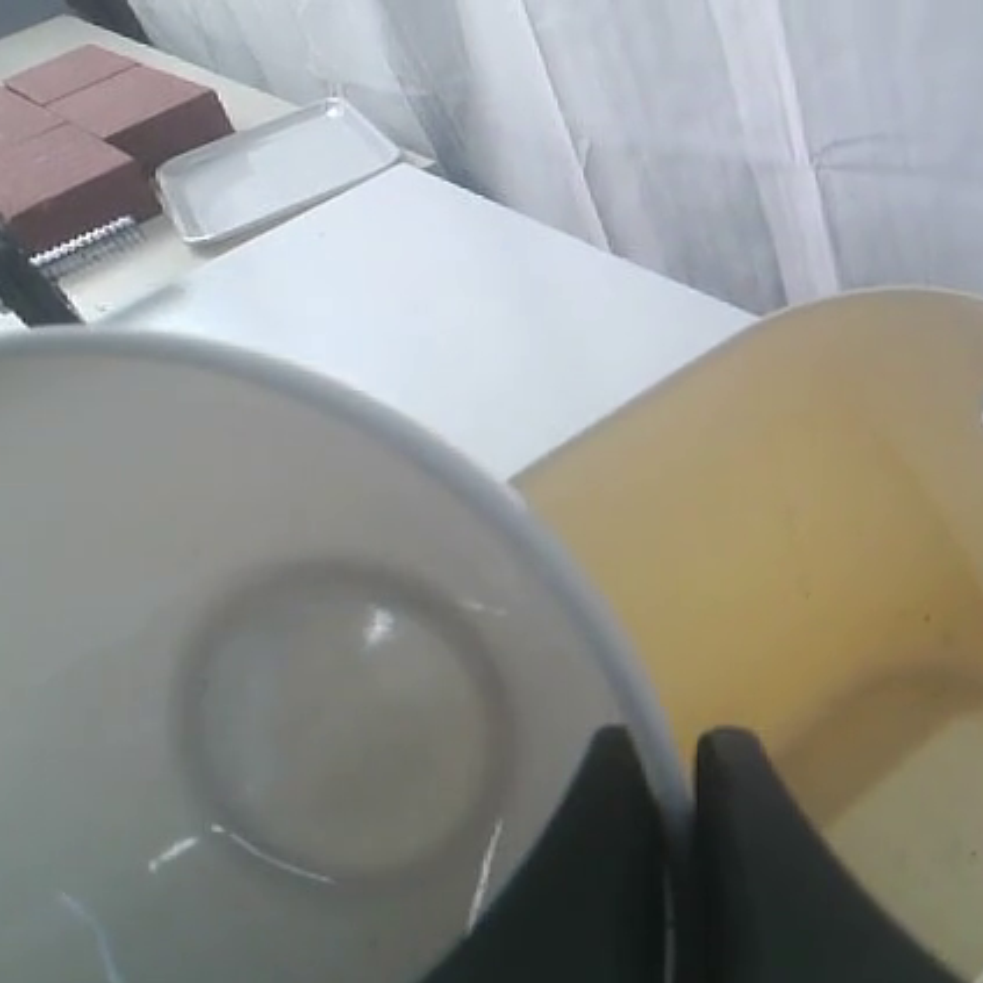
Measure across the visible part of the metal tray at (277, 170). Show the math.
Real size ≈ 18.4 cm
Edges: (167, 218), (373, 126)
Size in pixels = √((373 − 167)² + (218 − 126)²) = 226 px
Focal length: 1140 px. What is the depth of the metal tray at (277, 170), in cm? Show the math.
Depth = focal length × real size / size in pixels = 1140 × 18.4 / 226 = 92.8 cm
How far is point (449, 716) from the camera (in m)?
0.161
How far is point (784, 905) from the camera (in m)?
0.083
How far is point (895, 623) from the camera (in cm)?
38.4
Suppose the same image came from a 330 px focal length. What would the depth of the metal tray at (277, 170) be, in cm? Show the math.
Depth = focal length × real size / size in pixels = 330 × 18.4 / 226 = 26.9 cm
